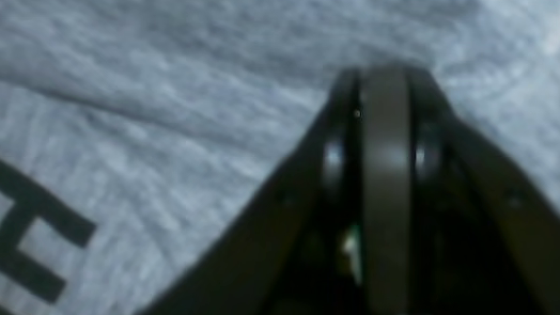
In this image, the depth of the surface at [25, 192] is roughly 15.1 centimetres.
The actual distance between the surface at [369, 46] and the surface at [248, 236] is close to 5.3 centimetres.
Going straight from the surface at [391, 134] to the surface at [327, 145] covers 1.1 centimetres.
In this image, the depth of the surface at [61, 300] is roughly 14.7 centimetres.
